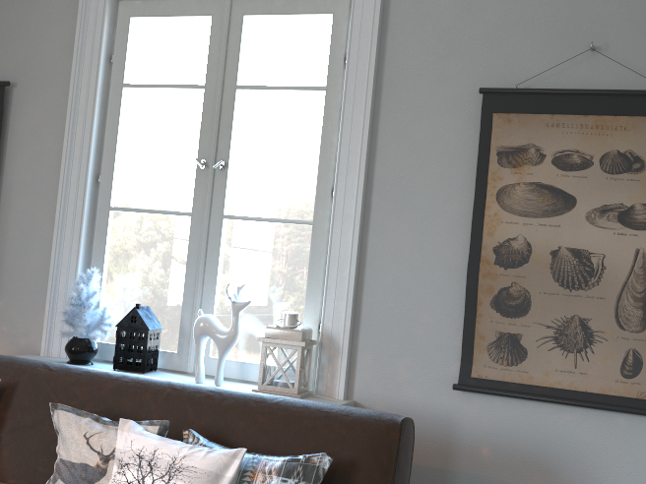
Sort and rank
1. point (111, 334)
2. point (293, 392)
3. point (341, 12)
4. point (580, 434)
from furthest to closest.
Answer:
point (111, 334) > point (341, 12) > point (293, 392) > point (580, 434)

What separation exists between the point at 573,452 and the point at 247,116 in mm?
1867

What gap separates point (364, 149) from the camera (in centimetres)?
342

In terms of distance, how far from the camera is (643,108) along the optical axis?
306 cm

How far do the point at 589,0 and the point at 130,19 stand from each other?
1999 mm

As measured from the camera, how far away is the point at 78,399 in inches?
123

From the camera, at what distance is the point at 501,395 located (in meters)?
3.17

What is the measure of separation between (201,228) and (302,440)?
4.11 feet

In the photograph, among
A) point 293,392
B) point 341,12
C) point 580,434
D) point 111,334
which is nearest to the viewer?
point 580,434

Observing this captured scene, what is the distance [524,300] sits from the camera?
3.16m

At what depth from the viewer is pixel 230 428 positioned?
2.90 meters

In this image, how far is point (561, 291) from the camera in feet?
10.2

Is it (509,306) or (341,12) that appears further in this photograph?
(341,12)

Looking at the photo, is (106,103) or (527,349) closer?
(527,349)

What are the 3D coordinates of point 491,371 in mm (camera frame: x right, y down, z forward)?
(620, 475, 3199)

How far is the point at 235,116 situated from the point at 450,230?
107 centimetres

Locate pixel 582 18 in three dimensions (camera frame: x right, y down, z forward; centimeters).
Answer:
(96, -82, 320)

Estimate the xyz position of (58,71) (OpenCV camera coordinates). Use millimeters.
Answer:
(-1212, -783, 4019)

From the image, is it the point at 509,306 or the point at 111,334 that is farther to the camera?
the point at 111,334

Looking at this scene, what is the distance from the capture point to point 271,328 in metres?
3.36

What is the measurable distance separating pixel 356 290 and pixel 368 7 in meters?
1.13

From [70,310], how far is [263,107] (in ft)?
3.92

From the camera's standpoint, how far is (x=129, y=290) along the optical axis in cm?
385
